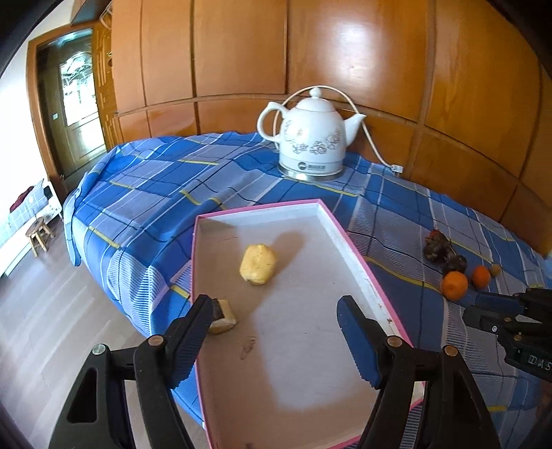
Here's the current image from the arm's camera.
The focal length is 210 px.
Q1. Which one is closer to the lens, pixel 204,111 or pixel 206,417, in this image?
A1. pixel 206,417

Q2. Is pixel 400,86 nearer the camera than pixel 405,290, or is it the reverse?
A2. pixel 405,290

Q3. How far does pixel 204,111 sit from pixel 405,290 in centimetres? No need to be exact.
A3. 82 centimetres

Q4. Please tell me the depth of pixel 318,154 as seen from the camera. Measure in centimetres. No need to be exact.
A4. 39 centimetres

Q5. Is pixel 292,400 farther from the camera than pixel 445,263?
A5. no

